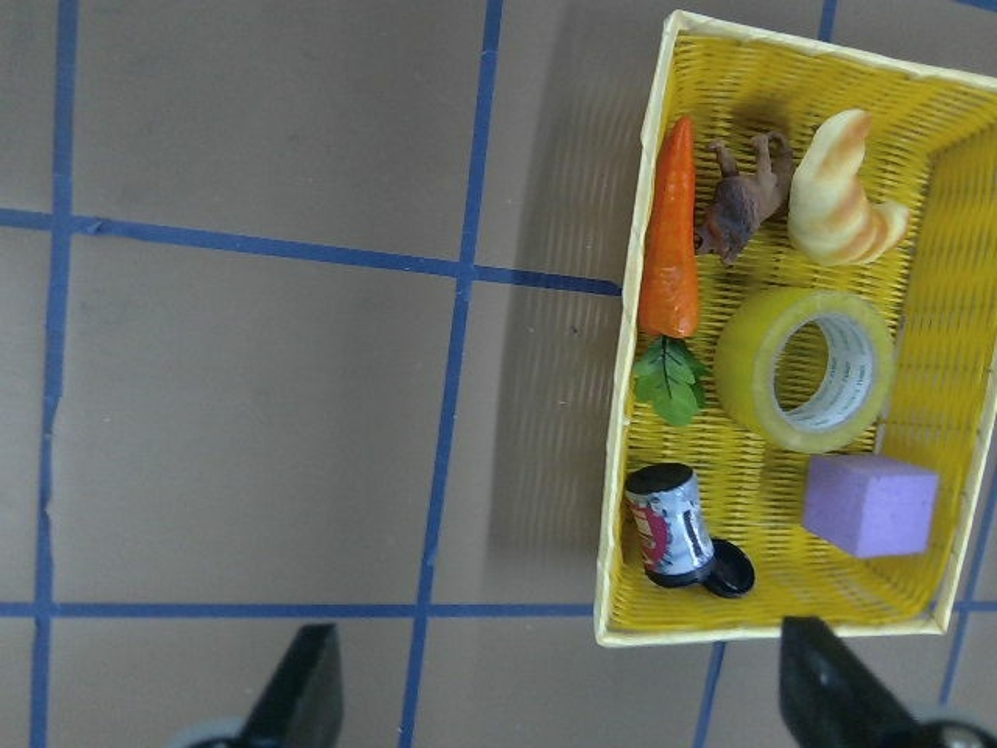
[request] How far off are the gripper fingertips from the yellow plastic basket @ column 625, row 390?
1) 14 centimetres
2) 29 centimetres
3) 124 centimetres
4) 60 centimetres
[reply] 2
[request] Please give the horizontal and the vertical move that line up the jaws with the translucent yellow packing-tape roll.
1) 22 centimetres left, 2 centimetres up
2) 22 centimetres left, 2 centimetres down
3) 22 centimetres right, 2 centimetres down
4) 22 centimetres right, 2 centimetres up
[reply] 4
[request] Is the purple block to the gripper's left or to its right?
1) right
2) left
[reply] 1
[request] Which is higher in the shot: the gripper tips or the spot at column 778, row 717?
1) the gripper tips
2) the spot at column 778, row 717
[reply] 1
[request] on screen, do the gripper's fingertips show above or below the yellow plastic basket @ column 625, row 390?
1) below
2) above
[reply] 1
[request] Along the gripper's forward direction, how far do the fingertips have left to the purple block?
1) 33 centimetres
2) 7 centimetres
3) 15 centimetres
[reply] 1
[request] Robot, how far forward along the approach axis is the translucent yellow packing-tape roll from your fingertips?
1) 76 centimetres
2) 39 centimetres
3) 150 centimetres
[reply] 2
